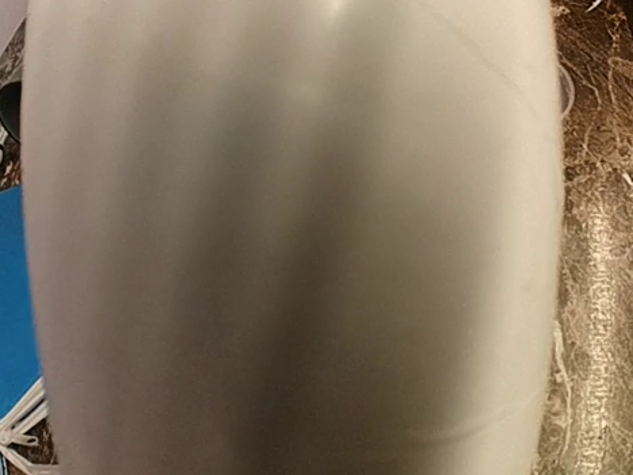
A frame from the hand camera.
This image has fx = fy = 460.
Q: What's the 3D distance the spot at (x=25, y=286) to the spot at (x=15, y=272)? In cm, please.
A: ~1.9cm
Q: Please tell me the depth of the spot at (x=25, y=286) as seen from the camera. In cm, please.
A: It's roughly 26.2cm from the lens.
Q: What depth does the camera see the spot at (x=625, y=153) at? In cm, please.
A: 22.7cm, roughly.
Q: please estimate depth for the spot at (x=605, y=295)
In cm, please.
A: Approximately 20.4cm.
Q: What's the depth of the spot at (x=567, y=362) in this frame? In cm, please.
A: 19.8cm.
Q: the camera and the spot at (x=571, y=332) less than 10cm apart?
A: nope
